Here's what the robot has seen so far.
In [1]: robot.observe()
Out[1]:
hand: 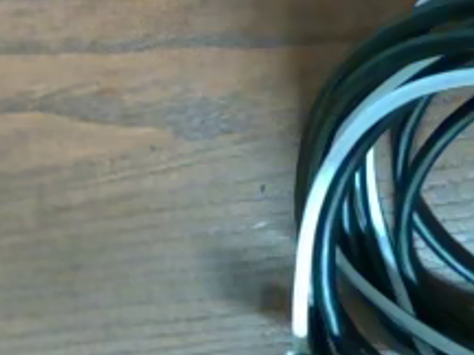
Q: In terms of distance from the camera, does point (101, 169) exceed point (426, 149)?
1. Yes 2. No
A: 1
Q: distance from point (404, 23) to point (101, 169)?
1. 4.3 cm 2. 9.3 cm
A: 2
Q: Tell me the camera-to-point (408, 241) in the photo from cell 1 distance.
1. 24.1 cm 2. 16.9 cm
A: 2
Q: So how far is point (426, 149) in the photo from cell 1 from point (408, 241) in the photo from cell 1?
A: 2.3 cm
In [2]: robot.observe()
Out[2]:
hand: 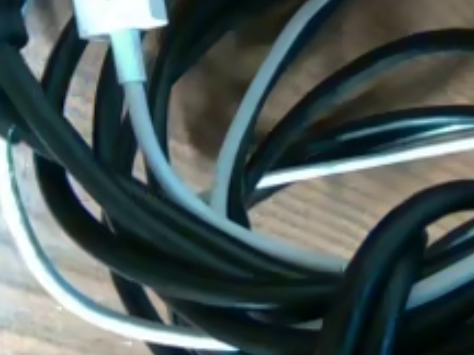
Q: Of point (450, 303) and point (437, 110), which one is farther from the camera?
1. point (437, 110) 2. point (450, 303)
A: 1
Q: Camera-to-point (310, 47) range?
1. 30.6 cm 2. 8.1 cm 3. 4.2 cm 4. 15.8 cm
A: 4
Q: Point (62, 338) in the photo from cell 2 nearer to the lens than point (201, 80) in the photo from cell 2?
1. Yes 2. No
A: 2
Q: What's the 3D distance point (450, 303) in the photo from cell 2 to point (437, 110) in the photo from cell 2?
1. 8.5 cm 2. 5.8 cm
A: 1
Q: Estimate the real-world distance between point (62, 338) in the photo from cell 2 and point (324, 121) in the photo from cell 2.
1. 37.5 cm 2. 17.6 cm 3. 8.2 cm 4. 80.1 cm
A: 3
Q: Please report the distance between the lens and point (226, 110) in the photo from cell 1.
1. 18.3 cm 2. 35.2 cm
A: 1
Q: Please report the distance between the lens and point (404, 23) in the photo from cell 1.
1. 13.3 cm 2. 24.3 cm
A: 1
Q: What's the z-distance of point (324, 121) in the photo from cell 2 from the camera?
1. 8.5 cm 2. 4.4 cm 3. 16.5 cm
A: 3
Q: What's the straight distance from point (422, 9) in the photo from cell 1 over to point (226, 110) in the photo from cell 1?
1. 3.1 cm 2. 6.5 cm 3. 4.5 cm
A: 2
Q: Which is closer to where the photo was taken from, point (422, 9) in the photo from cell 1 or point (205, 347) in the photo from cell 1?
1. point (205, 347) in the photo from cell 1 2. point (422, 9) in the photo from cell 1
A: 2
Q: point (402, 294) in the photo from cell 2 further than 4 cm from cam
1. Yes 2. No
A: 1
